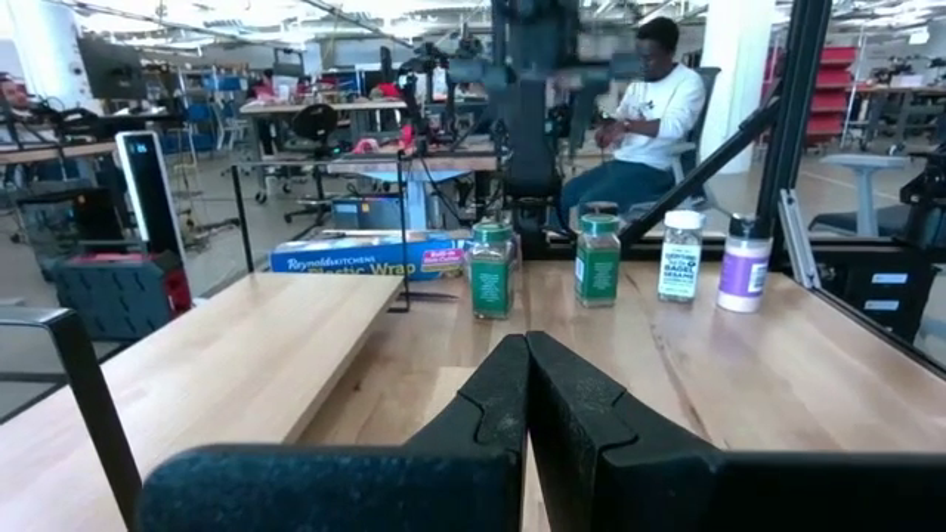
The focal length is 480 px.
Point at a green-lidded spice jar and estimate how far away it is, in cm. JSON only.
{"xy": [599, 244], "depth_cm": 56.1}
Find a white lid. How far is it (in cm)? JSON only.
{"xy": [685, 220], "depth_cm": 56.4}
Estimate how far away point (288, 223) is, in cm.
350.2
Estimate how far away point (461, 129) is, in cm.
250.4
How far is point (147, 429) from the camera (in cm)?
31.1
